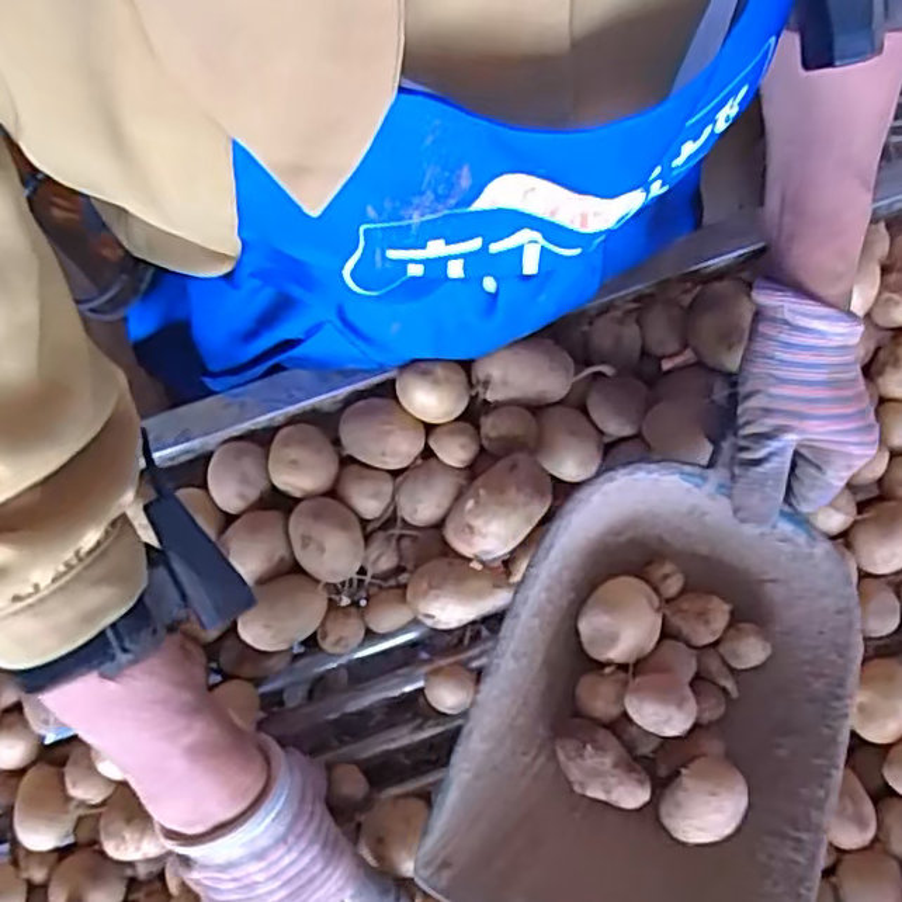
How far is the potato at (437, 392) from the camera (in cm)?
52.1
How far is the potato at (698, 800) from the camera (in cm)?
42.1
